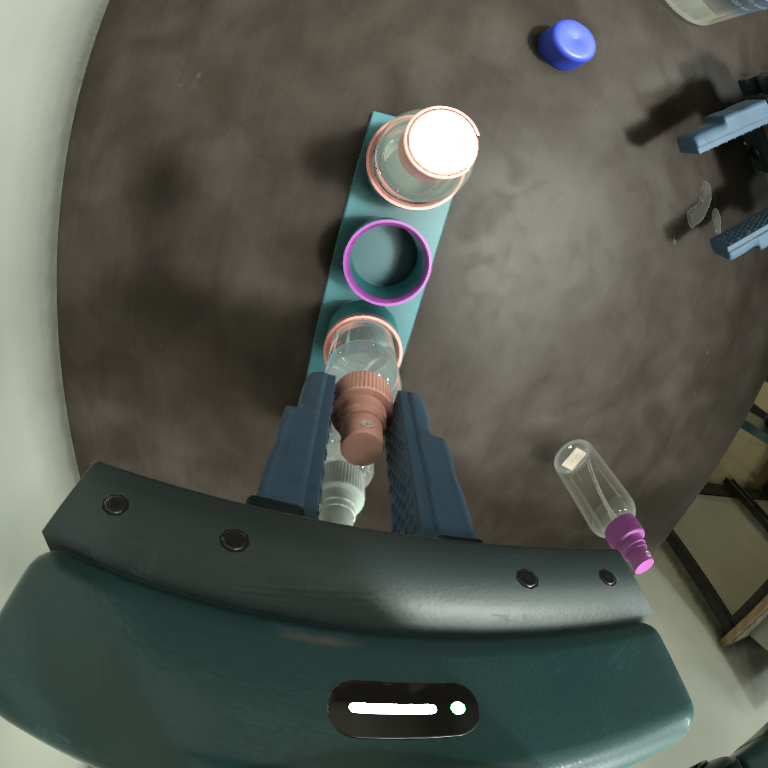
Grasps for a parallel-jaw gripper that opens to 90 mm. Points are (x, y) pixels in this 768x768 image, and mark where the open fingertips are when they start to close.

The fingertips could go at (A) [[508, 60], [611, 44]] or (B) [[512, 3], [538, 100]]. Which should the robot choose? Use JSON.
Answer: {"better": "A", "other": "slips"}

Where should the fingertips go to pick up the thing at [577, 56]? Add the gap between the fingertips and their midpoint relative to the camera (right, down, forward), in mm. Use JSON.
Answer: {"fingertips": [[533, 16], [588, 81]], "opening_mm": 50, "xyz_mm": [102, -191, 151]}

